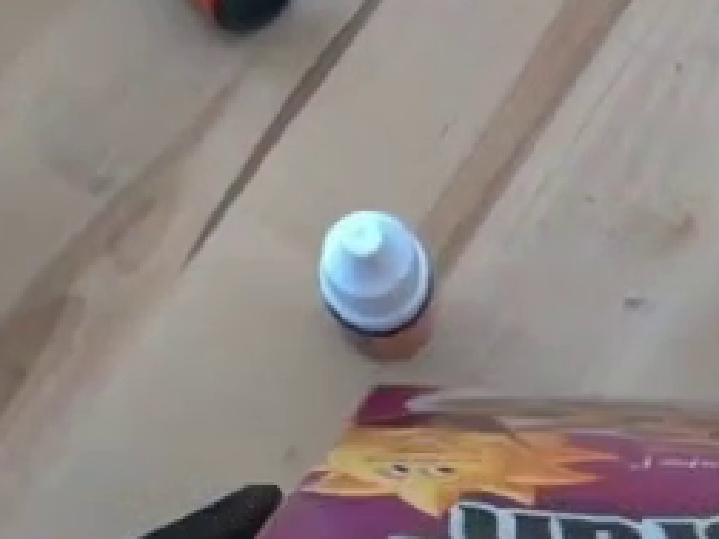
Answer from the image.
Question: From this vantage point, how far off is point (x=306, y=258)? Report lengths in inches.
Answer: around 7.4in

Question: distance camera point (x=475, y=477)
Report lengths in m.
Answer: around 0.108m

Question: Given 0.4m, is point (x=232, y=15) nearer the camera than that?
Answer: yes

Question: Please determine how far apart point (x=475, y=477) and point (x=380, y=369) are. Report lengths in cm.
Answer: around 7.4cm

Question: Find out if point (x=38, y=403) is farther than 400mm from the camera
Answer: no

